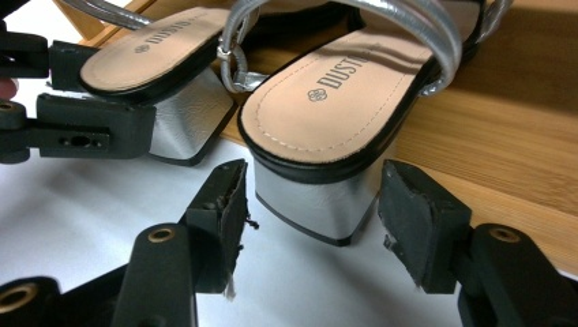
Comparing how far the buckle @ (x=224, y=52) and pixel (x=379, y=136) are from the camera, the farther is the buckle @ (x=224, y=52).
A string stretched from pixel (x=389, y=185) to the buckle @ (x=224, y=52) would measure 11 centimeters.
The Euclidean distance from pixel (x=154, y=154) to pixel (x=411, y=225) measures 14 centimeters.
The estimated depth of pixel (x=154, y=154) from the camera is 16 centimeters.
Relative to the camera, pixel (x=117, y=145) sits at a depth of 12 centimeters.
